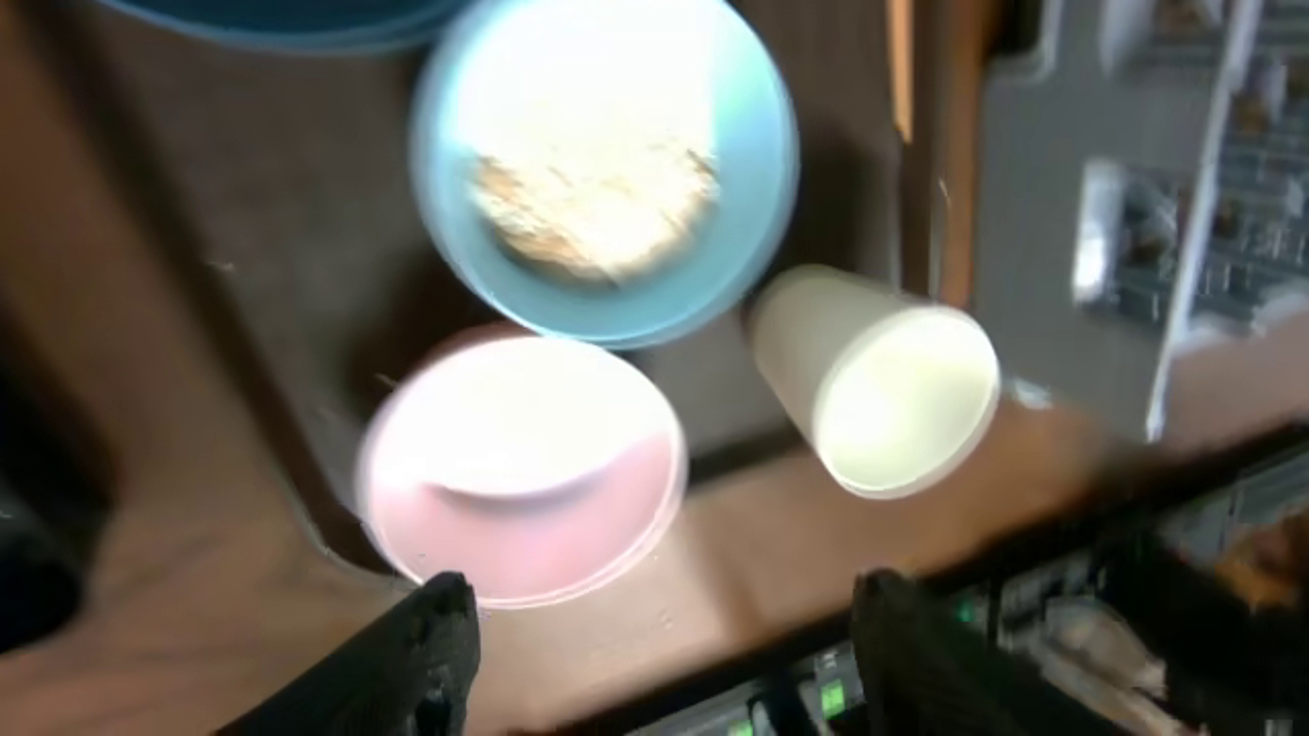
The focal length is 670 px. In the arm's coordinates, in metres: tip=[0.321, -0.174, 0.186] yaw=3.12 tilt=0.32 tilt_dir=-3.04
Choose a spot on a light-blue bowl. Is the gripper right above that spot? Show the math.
Light-blue bowl: pixel (604, 164)
Going straight down, the gripper lands at: (518, 295)
Offset right in the image ≈ 0.036 m
Offset up in the image ≈ 0.040 m
Image right, in the arm's axes = (cos(yaw), sin(yaw)) = (cos(3.12), sin(3.12)) = (-1.000, 0.022)
Image up, in the arm's axes = (-sin(yaw), cos(yaw)) = (-0.022, -1.000)
Move = offset right × image right + offset up × image up = 0.036 × (-1.000, 0.022) + 0.040 × (-0.022, -1.000) = (-0.037, -0.039) m
Target = tip + move = (0.321, -0.174) + (-0.037, -0.039) = (0.284, -0.213) m
Length of the move = √((-0.037)² + (-0.039)²) = 0.054 m
Lined up (within 0.02 m)? 0.054 ≥ 0.02, so no
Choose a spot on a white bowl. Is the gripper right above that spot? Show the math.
White bowl: pixel (522, 471)
Going straight down, the gripper lands at: (518, 295)
Offset right in the image ≈ -0.001 m
Offset up in the image ≈ -0.093 m
Image right, in the arm's axes = (cos(yaw), sin(yaw)) = (cos(3.12), sin(3.12)) = (-1.000, 0.022)
Image up, in the arm's axes = (-sin(yaw), cos(yaw)) = (-0.022, -1.000)
Move = offset right × image right + offset up × image up = -0.001 × (-1.000, 0.022) + (-0.093) × (-0.022, -1.000) = (0.003, 0.093) m
Target = tip + move = (0.321, -0.174) + (0.003, 0.093) = (0.324, -0.081) m
Length of the move = √(0.003² + 0.093²) = 0.093 m
Lined up (within 0.02 m)? 0.093 ≥ 0.02, so no
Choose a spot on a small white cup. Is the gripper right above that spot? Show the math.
Small white cup: pixel (880, 379)
Going straight down, the gripper lands at: (518, 295)
Offset right in the image ≈ 0.141 m
Offset up in the image ≈ -0.044 m
Image right, in the arm's axes = (cos(yaw), sin(yaw)) = (cos(3.12), sin(3.12)) = (-1.000, 0.022)
Image up, in the arm's axes = (-sin(yaw), cos(yaw)) = (-0.022, -1.000)
Move = offset right × image right + offset up × image up = 0.141 × (-1.000, 0.022) + (-0.044) × (-0.022, -1.000) = (-0.140, 0.047) m
Target = tip + move = (0.321, -0.174) + (-0.140, 0.047) = (0.181, -0.127) m
Length of the move = √((-0.140)² + 0.047²) = 0.148 m
Lined up (within 0.02 m)? 0.148 ≥ 0.02, so no
